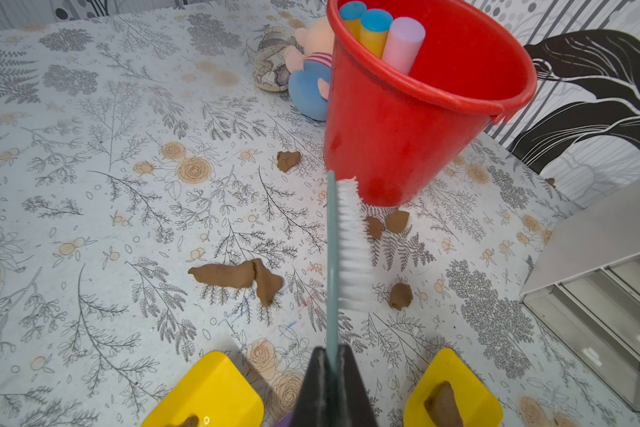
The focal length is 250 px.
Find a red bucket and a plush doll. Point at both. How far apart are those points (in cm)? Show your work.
Red bucket: at (404, 122), depth: about 22.4 cm
Plush doll: at (310, 65), depth: about 35.3 cm
Gap across the image: about 15.0 cm
Depth gap = 35.3 - 22.4 = 12.9 cm
Total distance = sqrt(gap across the image^2 + depth gap^2) = sqrt(15.0^2 + 12.9^2) = 19.8 cm
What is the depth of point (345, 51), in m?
0.22
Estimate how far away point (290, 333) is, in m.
0.26
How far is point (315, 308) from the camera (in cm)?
27.1
